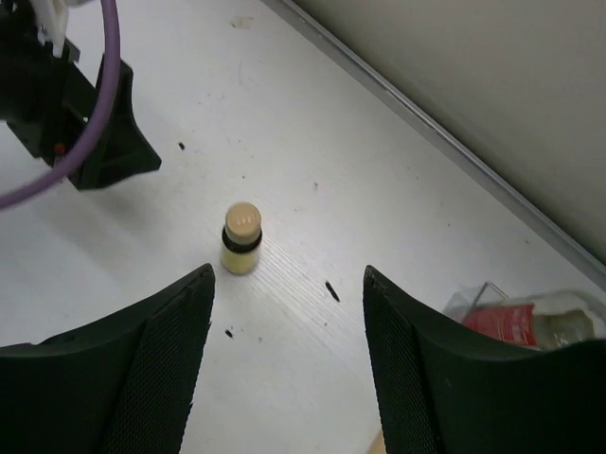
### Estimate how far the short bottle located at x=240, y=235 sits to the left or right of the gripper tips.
43 mm left

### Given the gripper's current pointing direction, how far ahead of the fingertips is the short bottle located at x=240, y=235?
100 mm

